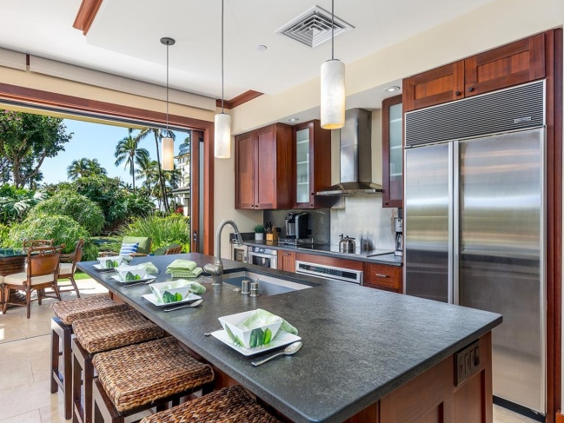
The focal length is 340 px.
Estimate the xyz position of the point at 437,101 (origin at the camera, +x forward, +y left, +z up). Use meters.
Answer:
(2.73, -1.20, 0.86)

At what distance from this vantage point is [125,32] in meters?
2.58

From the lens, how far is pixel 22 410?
85.3 inches

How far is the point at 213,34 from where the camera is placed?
2.66m

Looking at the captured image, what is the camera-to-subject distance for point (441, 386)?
3.89 ft

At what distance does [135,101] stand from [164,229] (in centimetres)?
220

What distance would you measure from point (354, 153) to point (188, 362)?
3015mm

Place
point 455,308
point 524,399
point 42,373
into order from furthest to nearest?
1. point 42,373
2. point 524,399
3. point 455,308

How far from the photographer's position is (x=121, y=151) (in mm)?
9576

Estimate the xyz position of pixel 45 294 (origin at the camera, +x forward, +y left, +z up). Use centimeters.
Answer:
(489, 355, -124)

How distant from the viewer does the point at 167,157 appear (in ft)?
9.30

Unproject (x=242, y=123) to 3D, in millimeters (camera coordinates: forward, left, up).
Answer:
(4775, 576, 1239)

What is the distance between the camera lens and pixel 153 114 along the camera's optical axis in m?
4.24

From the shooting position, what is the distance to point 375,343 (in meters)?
1.11

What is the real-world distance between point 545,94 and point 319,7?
4.99 ft

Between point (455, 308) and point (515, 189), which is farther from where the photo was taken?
point (515, 189)

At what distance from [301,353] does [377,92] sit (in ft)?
9.32

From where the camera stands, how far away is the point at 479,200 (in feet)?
8.03

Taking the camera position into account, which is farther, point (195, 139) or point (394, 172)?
point (195, 139)

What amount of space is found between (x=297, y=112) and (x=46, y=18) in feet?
8.19

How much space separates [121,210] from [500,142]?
7287mm

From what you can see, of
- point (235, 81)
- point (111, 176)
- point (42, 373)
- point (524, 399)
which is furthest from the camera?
point (111, 176)

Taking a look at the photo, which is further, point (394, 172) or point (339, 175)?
point (339, 175)
